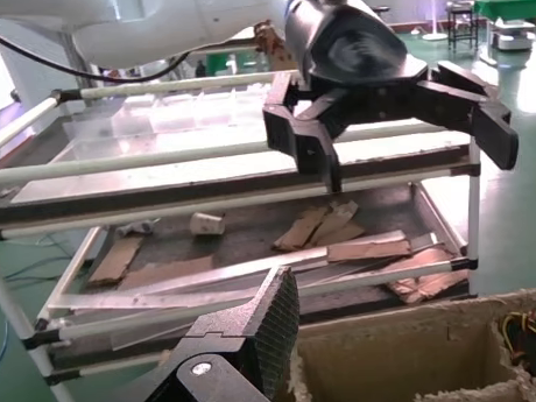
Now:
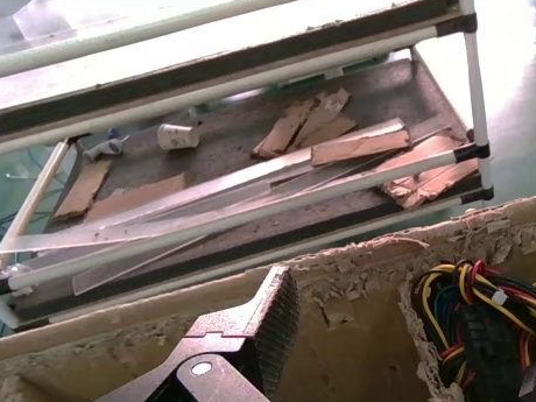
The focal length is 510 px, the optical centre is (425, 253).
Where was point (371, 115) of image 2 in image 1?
[377, 225]
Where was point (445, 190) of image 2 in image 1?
[441, 292]
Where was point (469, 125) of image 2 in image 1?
[462, 242]
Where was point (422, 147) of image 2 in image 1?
[420, 256]
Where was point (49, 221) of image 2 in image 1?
[83, 285]
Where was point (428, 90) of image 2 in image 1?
[424, 210]
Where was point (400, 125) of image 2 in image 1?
[402, 236]
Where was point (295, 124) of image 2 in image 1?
[311, 225]
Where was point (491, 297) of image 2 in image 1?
out of view
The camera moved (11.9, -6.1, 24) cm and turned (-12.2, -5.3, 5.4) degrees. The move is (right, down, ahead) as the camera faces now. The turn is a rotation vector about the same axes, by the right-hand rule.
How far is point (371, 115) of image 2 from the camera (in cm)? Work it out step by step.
In image 1: (377, 225)
Lens distortion: small
Corrected for the turn = (377, 225) rotated by (12.2, 5.3, -5.4) degrees = (416, 116)
Parallax in x = 416 − 371 = 45 px
Pixels from centre = 416 − 425 = -9 px
Depth = (focal length × move right − pixels from centre × move ahead) ÷ parallax = (510 × 11.9 − (-9) × 24) ÷ 45 = (6069 − (-216)) ÷ 45 = 6285 ÷ 45 = 139.7 cm
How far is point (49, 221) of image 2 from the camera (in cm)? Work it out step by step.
In image 1: (83, 285)
Lens distortion: small
Corrected for the turn = (83, 285) rotated by (12.2, 5.3, -5.4) degrees = (146, 206)
Parallax in x = 146 − 49 = 97 px
Pixels from centre = 146 − 425 = -279 px
Depth = (focal length × move right − pixels from centre × move ahead) ÷ parallax = (510 × 11.9 − (-279) × 24) ÷ 97 = (6069 − (-6696)) ÷ 97 = 12765 ÷ 97 = 131.6 cm
